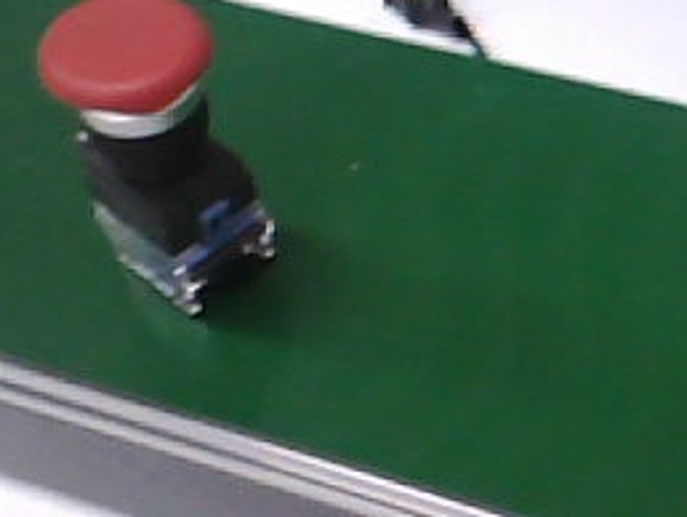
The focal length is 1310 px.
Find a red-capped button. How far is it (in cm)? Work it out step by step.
Position in the image: (123, 54)
Edges: (41, 51), (211, 51)
Size in pixels = 211 - 41 = 170 px
Actual size ≈ 3.4 cm
Depth = focal length · actual size / size in pixels = 1310 · 3.4 / 170 = 26.2 cm
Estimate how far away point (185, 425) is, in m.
0.320
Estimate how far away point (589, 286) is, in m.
0.338
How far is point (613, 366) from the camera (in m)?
0.323
